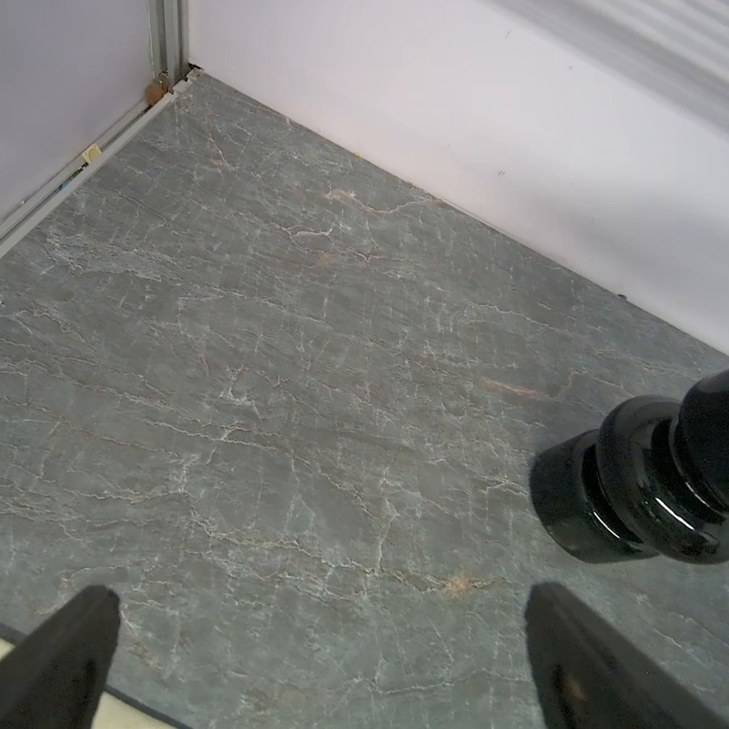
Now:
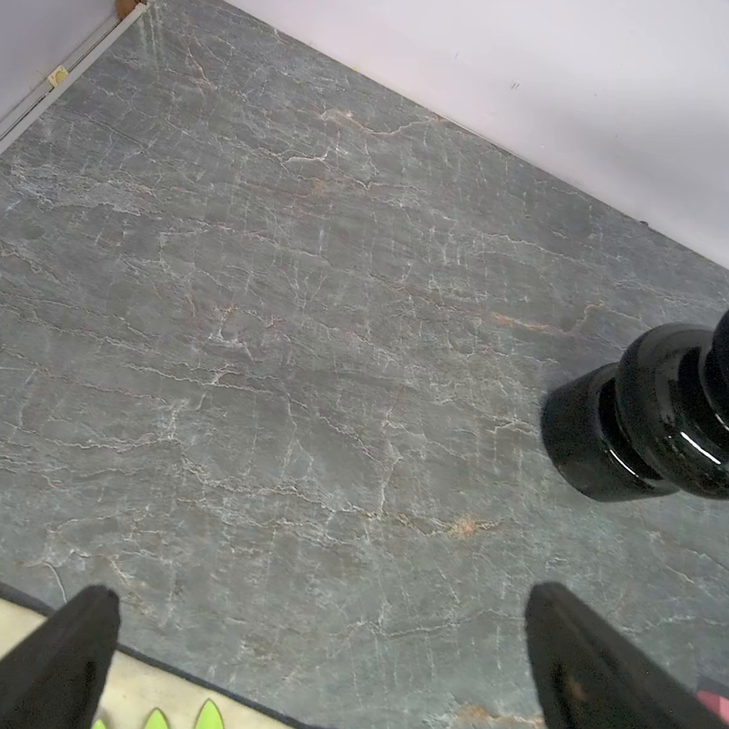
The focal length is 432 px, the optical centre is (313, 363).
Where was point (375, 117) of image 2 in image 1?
[375, 197]
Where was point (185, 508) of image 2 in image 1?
[192, 560]
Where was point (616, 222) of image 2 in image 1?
[596, 296]
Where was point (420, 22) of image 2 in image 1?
[416, 117]
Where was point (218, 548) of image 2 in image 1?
[222, 600]
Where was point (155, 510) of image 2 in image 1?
[164, 561]
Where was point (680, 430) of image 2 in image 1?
[655, 496]
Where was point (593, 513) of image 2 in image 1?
[582, 574]
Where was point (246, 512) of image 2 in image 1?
[249, 565]
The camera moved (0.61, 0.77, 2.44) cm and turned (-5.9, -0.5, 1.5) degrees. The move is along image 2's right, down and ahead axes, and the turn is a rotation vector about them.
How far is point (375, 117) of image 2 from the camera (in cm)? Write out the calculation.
In image 1: (375, 197)
Lens distortion: small, but non-square pixels can throw off triangulation
Estimated depth: about 42.2 cm
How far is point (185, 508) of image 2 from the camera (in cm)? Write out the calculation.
In image 1: (192, 560)
Lens distortion: small, but non-square pixels can throw off triangulation
Estimated depth: about 26.2 cm
